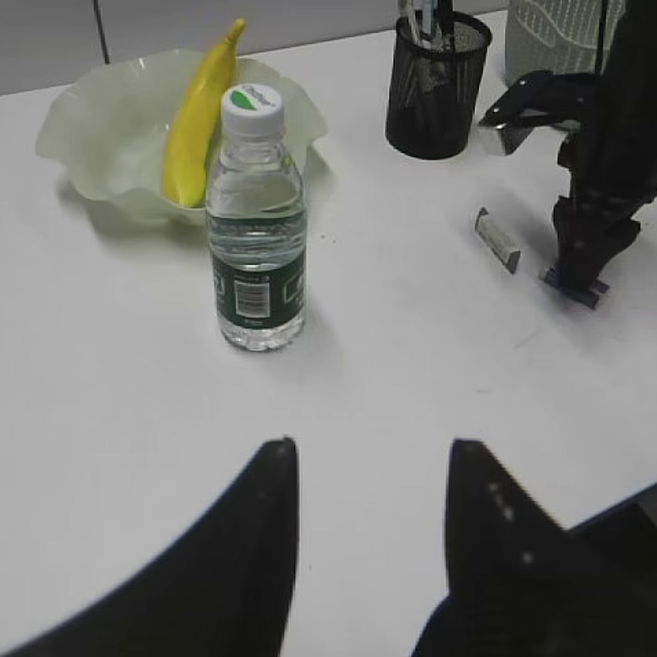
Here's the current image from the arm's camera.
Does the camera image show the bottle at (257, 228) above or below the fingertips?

Above.

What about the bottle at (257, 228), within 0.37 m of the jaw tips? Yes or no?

Yes.

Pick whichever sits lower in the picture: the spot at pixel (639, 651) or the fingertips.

The spot at pixel (639, 651).

